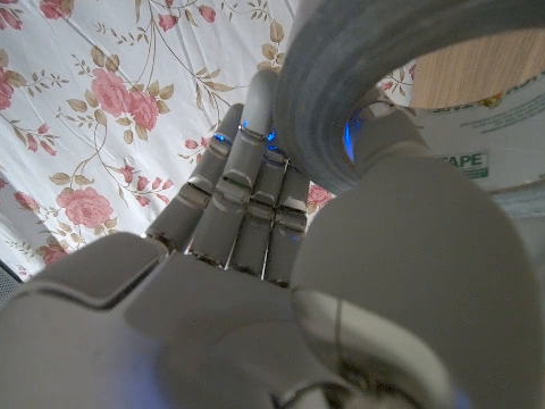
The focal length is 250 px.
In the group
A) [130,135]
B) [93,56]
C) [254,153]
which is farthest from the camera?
[130,135]

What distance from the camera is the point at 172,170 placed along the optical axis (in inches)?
16.03

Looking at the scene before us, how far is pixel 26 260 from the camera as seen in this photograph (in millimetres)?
407

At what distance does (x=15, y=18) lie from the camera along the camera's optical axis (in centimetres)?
26.8

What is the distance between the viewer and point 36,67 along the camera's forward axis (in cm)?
29.4

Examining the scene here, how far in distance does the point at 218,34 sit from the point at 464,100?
0.30 meters

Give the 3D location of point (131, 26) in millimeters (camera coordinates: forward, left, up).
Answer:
(303, 178, 206)

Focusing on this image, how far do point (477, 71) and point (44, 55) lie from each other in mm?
497

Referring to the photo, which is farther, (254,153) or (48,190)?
(48,190)

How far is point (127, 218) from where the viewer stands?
428 mm

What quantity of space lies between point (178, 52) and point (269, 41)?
12.5cm

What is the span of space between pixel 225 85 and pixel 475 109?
31.0cm

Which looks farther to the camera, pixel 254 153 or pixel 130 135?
pixel 130 135

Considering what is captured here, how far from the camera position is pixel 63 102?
31.9cm

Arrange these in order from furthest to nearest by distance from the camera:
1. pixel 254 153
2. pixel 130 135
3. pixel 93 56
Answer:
1. pixel 130 135
2. pixel 93 56
3. pixel 254 153

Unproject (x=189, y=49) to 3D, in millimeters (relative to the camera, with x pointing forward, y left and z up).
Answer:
(332, 113, 192)

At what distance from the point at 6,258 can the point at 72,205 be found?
16.9 cm

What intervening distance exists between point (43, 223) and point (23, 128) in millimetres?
149

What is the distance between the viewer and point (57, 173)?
0.36 meters

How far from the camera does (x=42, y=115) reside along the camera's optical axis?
318 millimetres

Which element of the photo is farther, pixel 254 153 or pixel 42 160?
pixel 42 160

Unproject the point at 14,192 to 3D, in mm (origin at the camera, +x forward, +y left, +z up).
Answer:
(350, 401, 17)

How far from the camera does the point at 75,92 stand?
0.32m
